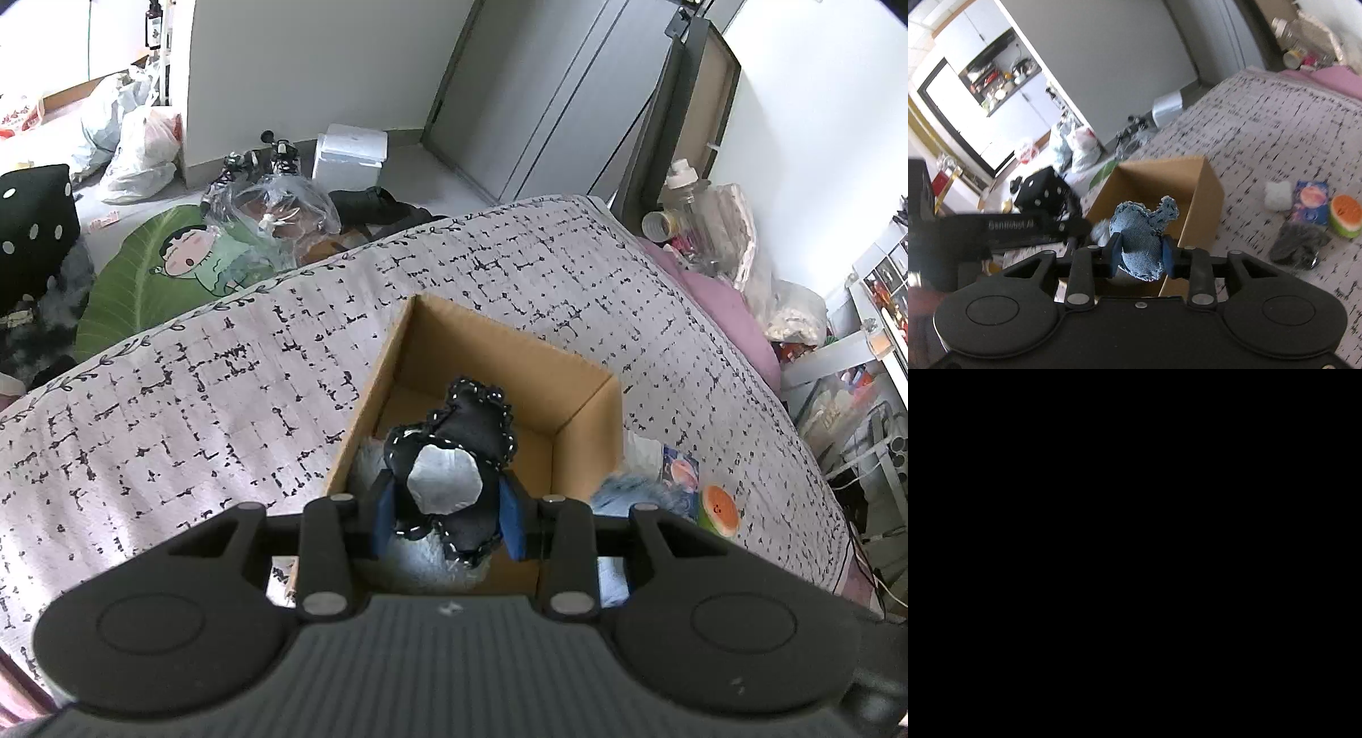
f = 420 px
Query: Find the depth of the spot at pixel column 667, row 546.
[a] 39 millimetres
[b] 72 millimetres
Result: [b]
Query: Between the open cardboard box seen at column 585, row 420 and the spot at pixel column 488, row 462, what's the distance?
[a] 177 millimetres
[b] 333 millimetres
Result: [a]
Query: Which one is less deep in the scene, the black stitched toy seen at column 454, row 442 or the open cardboard box seen at column 585, row 420?
[a] the open cardboard box
[b] the black stitched toy
Result: [b]
Query: Looking at this photo, what's the depth of the spot at pixel column 496, row 30?
[a] 1019 millimetres
[b] 211 millimetres
[c] 464 millimetres
[d] 96 millimetres
Result: [a]
